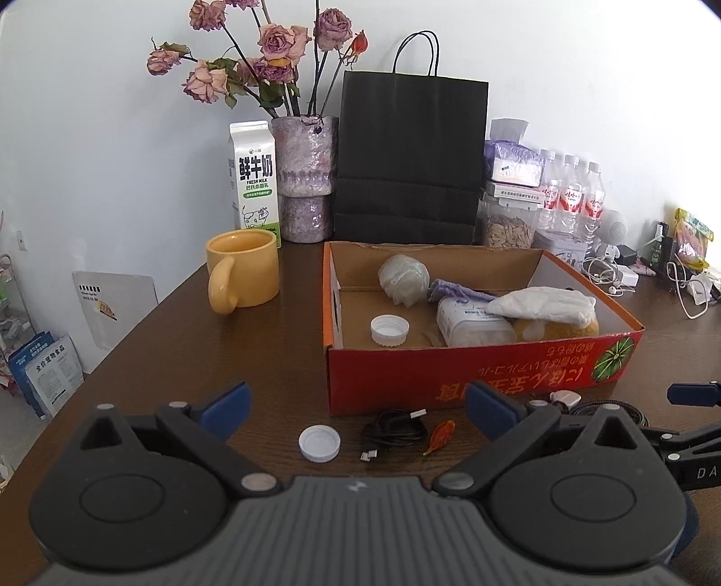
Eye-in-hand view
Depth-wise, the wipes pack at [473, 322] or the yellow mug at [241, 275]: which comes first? The wipes pack.
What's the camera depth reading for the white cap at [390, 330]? Roughly 35cm.
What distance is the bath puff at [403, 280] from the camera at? Roughly 39cm.
